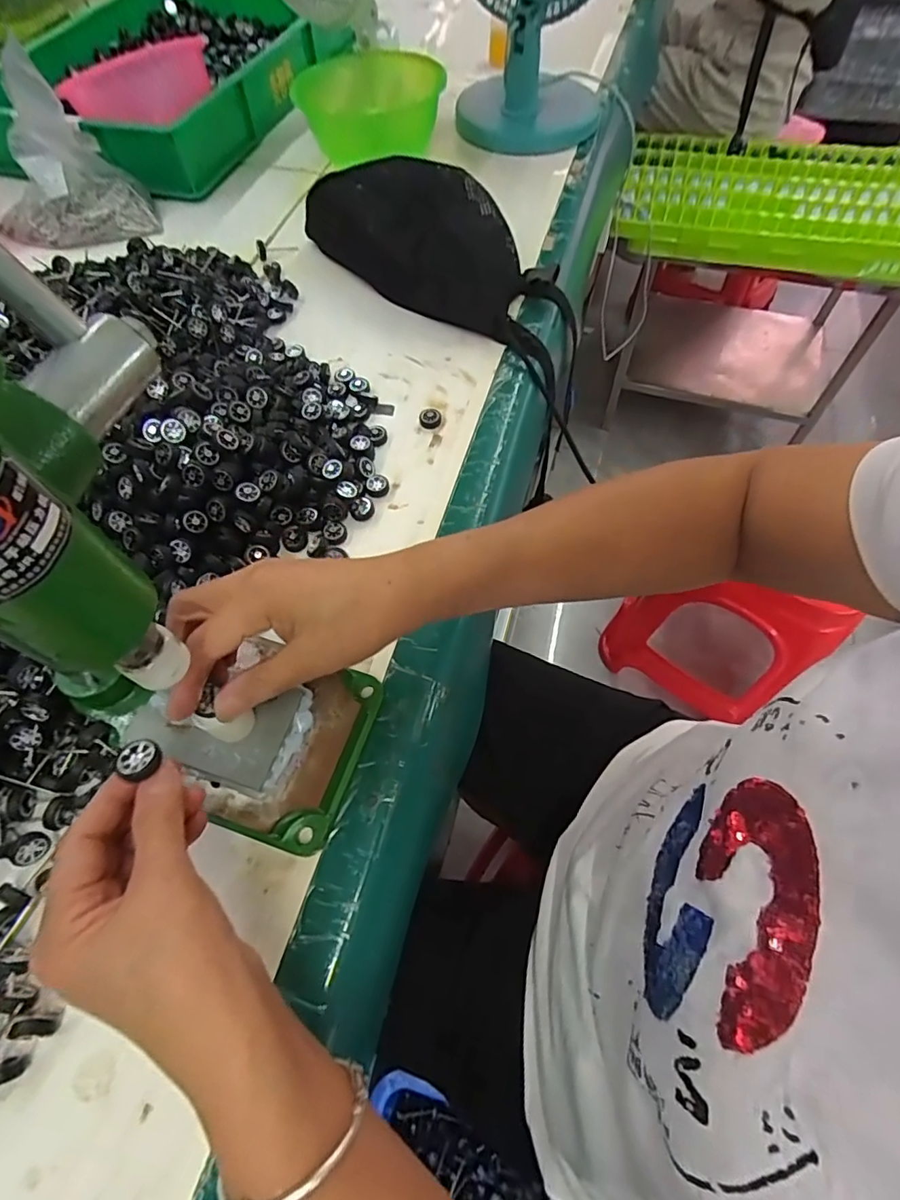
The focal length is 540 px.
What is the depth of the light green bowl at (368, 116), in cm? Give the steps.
Endpoints: (291, 85), (446, 84)
Real size ≈ 20.3 cm
Size in pixels = √((446 − 291)² + (85 − 84)²) = 155 px
Depth = focal length × real size / size in pixels = 540 × 20.3 / 155 = 70.7 cm
